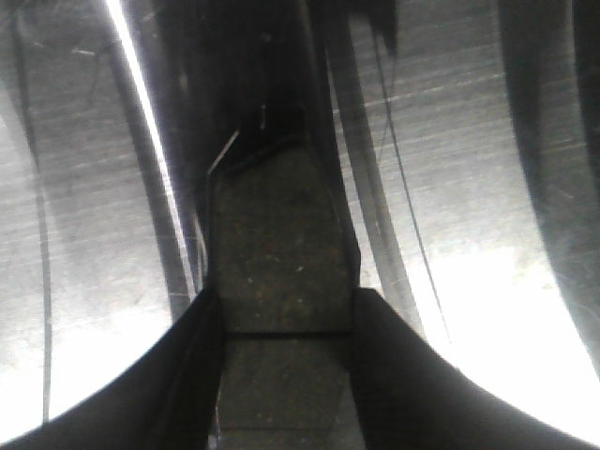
depth of the point at column 256, row 101
Use cm. Return JSON. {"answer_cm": 12.1}
What's the straight distance from the point at column 375, row 354 over to the point at column 525, row 239 in cm? Return JSON. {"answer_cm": 7.5}
Check whether the distance from the camera to the point at column 525, row 239 is below 8cm. Return JSON. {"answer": false}
How far off is the point at column 256, row 101 from the point at column 146, row 153 in cm? Return JSON. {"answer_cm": 3.3}
Distance of the point at column 363, row 349 from the lens in cm? Return JSON. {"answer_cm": 10.4}
Relative to the camera, is the point at column 375, row 354 nearer than the point at column 146, row 153? Return JSON. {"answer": true}
Based on this photo, what's the distance between the point at column 284, row 132 and the point at column 363, row 349 in cm? Return JSON. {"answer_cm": 5.7}
